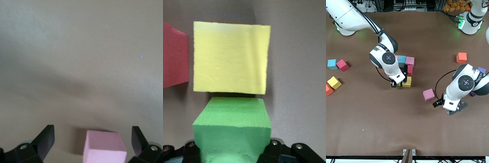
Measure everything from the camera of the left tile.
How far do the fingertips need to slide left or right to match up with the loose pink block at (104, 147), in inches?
0.6 inches to the right.

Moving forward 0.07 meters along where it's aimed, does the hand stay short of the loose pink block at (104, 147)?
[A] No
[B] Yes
[A]

